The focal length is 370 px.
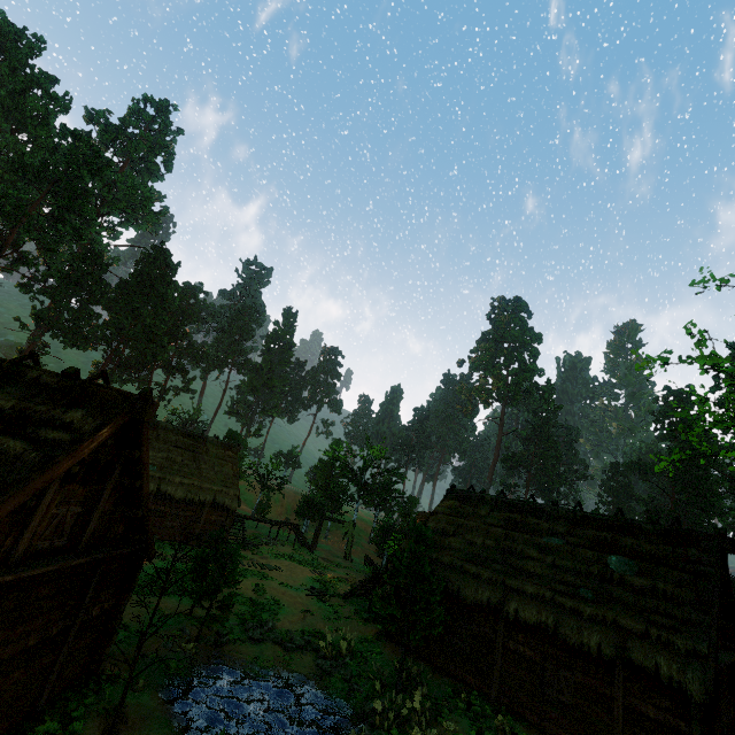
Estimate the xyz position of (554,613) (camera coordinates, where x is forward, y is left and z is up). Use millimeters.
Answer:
(13336, -6772, -8939)

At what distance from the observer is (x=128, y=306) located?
172 ft

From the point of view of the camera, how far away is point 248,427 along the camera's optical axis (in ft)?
223

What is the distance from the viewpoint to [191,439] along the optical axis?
3052 cm

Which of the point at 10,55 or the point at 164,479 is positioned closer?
the point at 164,479

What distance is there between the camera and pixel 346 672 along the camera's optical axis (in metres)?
15.1

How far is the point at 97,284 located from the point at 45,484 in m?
48.8

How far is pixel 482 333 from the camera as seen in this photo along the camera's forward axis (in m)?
76.8

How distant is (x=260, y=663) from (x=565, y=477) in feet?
216

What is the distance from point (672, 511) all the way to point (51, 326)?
8959 centimetres

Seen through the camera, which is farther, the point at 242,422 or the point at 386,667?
the point at 242,422

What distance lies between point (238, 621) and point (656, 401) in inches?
2990

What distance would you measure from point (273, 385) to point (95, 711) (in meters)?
60.5

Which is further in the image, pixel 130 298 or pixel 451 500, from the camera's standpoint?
pixel 130 298

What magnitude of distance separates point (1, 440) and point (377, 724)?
13693mm

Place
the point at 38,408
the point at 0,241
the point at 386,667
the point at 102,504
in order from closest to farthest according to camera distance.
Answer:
the point at 38,408 → the point at 102,504 → the point at 386,667 → the point at 0,241

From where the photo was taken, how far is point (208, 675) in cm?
1337

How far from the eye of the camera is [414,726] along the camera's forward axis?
11797mm

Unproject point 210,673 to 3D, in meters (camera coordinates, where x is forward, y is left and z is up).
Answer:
(13.59, 5.80, -11.32)

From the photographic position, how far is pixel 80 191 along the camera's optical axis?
1784 inches

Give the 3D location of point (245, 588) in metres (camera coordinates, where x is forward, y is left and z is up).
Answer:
(20.58, 6.85, -12.38)

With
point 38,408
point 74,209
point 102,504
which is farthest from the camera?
point 74,209

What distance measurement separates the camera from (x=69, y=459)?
307 inches
